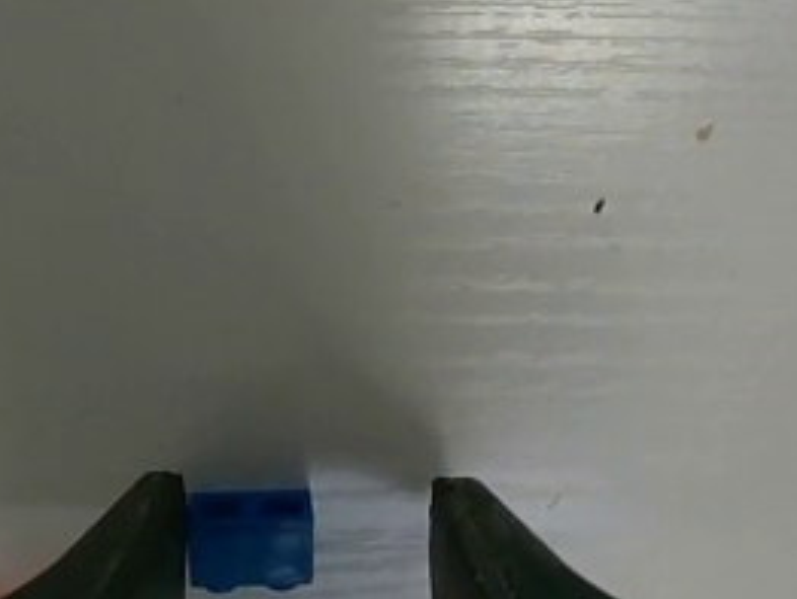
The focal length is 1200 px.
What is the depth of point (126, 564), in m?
0.111
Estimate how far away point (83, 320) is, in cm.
14.3
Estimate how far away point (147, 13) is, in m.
0.131
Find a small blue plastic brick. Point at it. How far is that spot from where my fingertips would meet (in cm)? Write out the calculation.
Where the fingertips would meet: at (304, 499), depth: about 14.9 cm
Small blue plastic brick: at (247, 530), depth: about 14.5 cm
Forward = object depth - fingertip depth = 14.5 - 14.9 = -0.4 cm
Right of the fingertips: about -0.7 cm
Down from the fingertips: about 0.3 cm
Distance = sqrt(forward^2 + right^2 + down^2) = sqrt((-0.4)^2 + (-0.7)^2 + 0.3^2) = 0.9 cm
